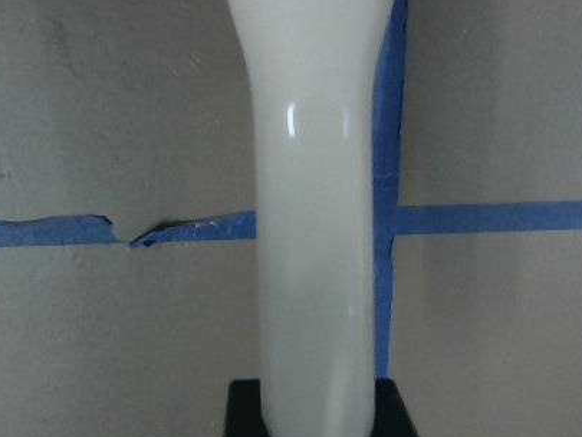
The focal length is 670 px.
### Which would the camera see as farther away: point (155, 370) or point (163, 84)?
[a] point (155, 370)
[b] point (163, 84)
[a] point (155, 370)

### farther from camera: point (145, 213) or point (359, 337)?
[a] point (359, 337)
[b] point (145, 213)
[b] point (145, 213)

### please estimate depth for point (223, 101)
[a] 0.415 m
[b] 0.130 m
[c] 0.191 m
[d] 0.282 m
[c] 0.191 m

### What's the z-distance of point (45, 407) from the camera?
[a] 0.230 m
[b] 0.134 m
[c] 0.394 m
[a] 0.230 m

